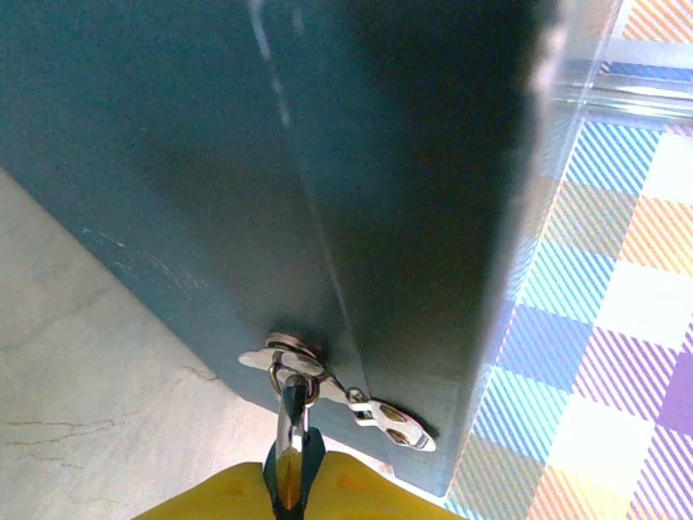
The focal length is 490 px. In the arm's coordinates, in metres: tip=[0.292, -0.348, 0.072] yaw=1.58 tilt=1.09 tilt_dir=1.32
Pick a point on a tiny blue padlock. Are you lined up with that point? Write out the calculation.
Tiny blue padlock: pixel (293, 408)
Where the gripper would land if lowered straight down: (89, 391)
Gap right in the image ≈ 0.009 m
Gap up in the image ≈ 0.011 m (measured in the arm's xy plane; from this camera angle, the point appears below the landing spot)
Image right, in the arm's axes = (cos(yaw), sin(yaw)) = (cos(1.58), sin(1.58)) = (-0.009, 1.000)
Image up, in the arm's axes = (-sin(yaw), cos(yaw)) = (-1.000, -0.009)
Move = gap right * image right + gap up * image up = 0.009 * (-0.009, 1.000) + 0.011 * (-1.000, -0.009) = (-0.011, 0.009) m
New position = tip + move = (0.292, -0.348) + (-0.011, 0.009) = (0.281, -0.339) m
Length of the move = sqrt((-0.011)^2 + 0.009^2) = 0.014 m
Lined up (within 0.02 m)? 0.014 < 0.02, so yes
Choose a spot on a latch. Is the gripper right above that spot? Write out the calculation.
Latch: pixel (285, 356)
Where the gripper would land if lowered straight down: (89, 391)
Gap right in the image ≈ 0.018 m
Gap up in the image ≈ 0.014 m
Image right, in the arm's axes = (cos(yaw), sin(yaw)) = (cos(1.58), sin(1.58)) = (-0.009, 1.000)
Image up, in the arm's axes = (-sin(yaw), cos(yaw)) = (-1.000, -0.009)
Move = gap right * image right + gap up * image up = 0.018 * (-0.009, 1.000) + 0.014 * (-1.000, -0.009) = (-0.014, 0.018) m
New position = tip + move = (0.292, -0.348) + (-0.014, 0.018) = (0.278, -0.330) m
Length of the move = sqrt((-0.014)^2 + 0.018^2) = 0.023 m
Lined up (within 0.02 m)? 0.023 >= 0.02, so no
